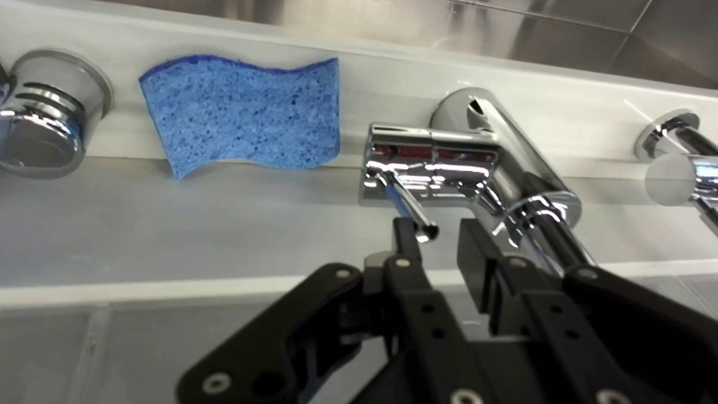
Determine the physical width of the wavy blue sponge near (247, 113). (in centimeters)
About 6.1 cm.
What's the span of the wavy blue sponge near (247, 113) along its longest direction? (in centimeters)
About 10.5 cm.
